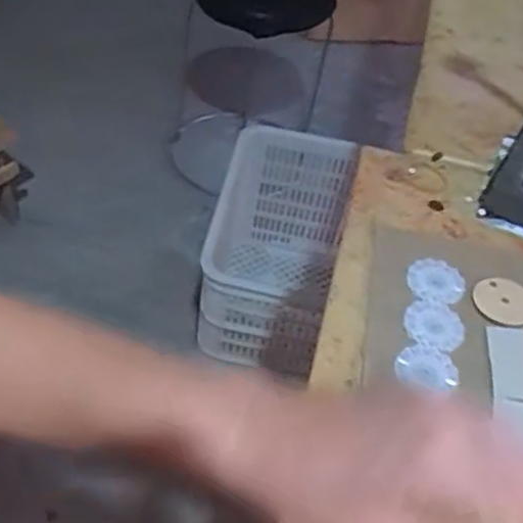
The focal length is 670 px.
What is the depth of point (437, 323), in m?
0.457
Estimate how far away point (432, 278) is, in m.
0.483
